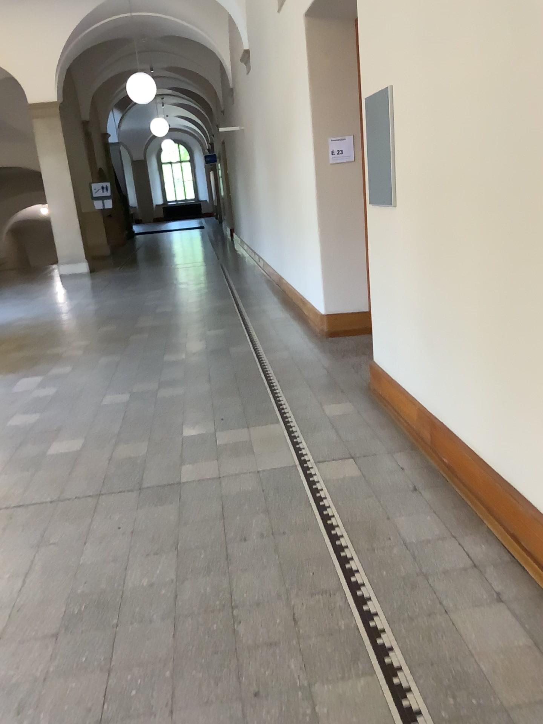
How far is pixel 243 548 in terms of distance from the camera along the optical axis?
2.44 meters

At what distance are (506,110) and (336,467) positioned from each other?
1810mm

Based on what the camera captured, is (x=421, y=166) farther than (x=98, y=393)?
No

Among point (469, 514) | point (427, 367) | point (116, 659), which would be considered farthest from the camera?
point (427, 367)

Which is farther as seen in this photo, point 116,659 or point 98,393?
point 98,393

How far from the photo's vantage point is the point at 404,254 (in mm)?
3160

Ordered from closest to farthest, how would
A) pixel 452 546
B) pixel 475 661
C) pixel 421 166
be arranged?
pixel 475 661, pixel 452 546, pixel 421 166

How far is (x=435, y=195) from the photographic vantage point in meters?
2.63

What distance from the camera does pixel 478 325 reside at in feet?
7.86

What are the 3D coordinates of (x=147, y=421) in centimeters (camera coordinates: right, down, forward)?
(-80, 44, 392)

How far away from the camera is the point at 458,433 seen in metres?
2.74

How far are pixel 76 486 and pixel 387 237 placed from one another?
2151mm

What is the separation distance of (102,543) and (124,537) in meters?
0.10

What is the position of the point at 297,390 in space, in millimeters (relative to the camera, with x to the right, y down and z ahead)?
(187, 254, 4219)

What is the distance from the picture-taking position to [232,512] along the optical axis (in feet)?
8.97

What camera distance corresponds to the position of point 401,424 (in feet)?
11.1

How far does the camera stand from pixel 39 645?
2018mm

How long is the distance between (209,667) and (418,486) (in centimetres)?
134

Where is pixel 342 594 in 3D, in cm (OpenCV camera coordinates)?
(25, 84, 212)

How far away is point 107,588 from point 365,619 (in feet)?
3.18

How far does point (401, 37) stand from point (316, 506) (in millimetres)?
2221

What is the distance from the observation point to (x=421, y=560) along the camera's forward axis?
227cm

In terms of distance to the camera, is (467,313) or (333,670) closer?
(333,670)
